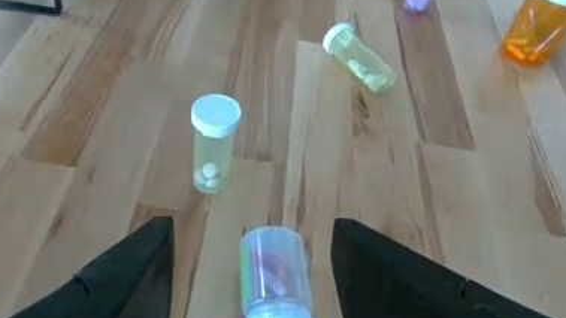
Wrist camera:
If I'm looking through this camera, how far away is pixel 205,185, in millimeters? 294 millimeters
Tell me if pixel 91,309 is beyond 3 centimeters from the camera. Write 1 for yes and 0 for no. 1
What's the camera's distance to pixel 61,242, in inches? 10.1 inches
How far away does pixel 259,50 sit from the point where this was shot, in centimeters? 40.4 centimeters
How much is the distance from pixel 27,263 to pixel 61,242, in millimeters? 21 millimeters
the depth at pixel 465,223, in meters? 0.318 meters
